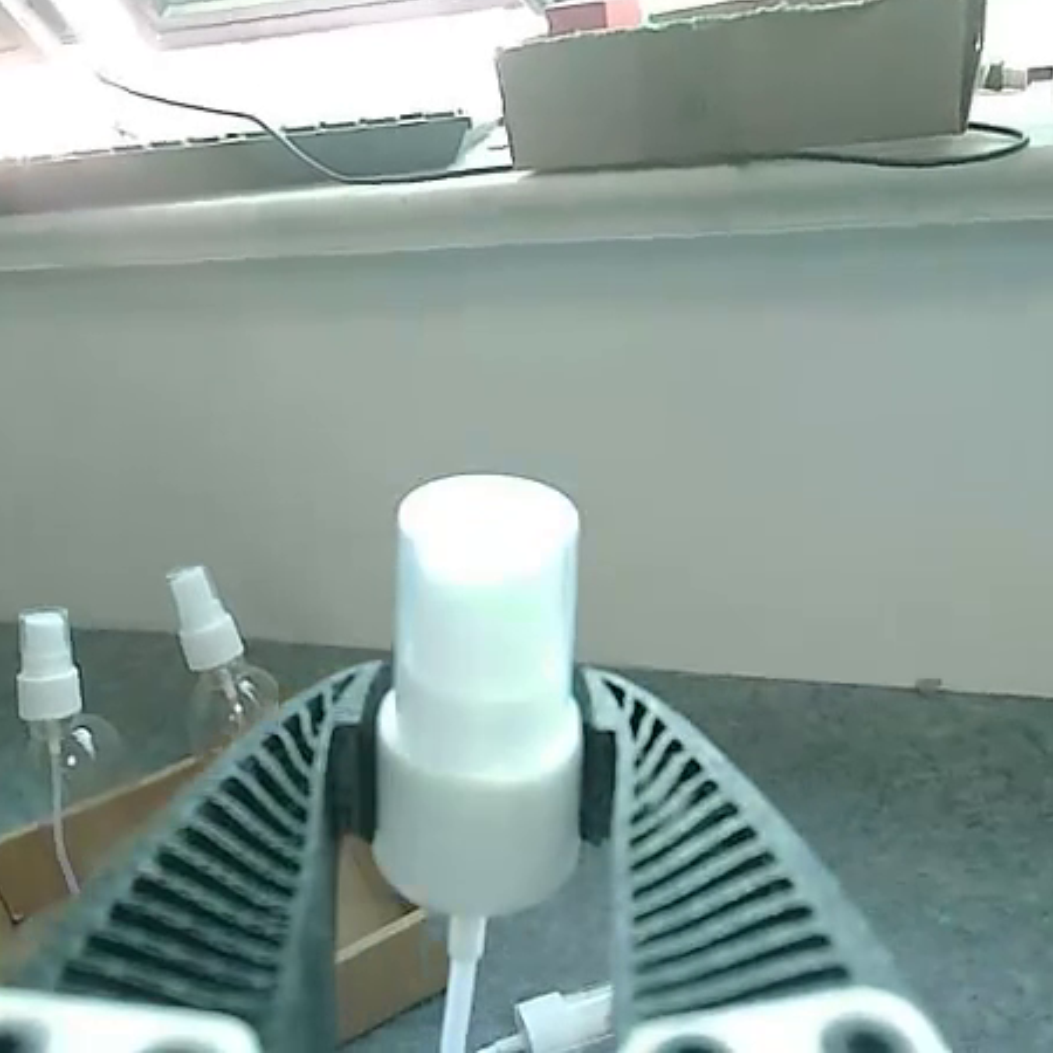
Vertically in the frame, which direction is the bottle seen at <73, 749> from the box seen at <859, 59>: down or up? down
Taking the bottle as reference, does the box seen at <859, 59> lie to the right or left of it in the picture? right
